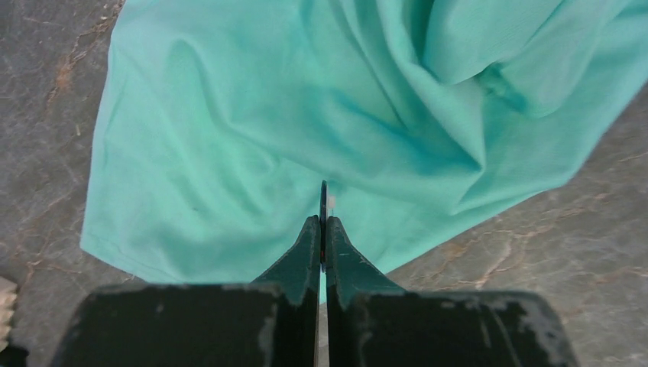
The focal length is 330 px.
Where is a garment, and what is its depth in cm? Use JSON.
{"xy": [442, 105], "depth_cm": 14.3}
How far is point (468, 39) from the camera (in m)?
0.125
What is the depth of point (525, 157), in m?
0.172
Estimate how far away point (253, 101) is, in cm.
17.7
